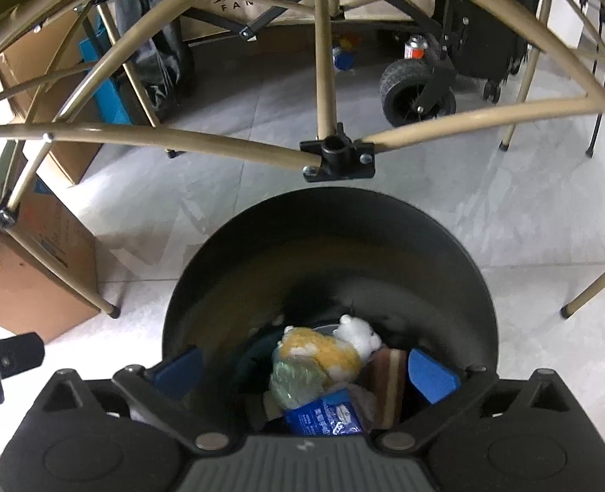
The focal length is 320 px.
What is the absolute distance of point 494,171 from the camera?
608mm

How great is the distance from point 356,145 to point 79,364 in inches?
24.11

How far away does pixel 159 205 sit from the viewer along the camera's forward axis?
2.160 feet

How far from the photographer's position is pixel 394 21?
529 mm

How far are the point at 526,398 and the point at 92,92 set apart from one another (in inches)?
10.51

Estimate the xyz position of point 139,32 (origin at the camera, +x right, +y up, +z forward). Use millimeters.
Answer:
(-90, 122, 130)

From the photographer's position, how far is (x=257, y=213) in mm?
243

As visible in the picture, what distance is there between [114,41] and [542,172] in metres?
0.996

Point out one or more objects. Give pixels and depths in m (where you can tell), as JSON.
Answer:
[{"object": "pale green plastic wrapper", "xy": [294, 382], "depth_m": 0.338}, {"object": "blue printed packet", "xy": [327, 418]}, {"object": "white crumpled tissue", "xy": [364, 401], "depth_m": 0.320}, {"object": "yellow-and-white wad", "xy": [327, 354], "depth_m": 0.361}]

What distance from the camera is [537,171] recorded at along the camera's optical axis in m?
0.601

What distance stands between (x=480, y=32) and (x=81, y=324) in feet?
3.607

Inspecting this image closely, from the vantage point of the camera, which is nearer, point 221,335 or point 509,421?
point 509,421

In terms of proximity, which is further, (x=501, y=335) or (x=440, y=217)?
(x=440, y=217)

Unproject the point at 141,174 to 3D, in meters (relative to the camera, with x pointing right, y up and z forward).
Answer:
(-0.417, 0.193, 0.734)

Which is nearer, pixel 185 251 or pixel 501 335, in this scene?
pixel 501 335

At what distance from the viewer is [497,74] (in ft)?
2.237

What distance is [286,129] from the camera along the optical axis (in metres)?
0.742

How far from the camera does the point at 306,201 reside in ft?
0.818
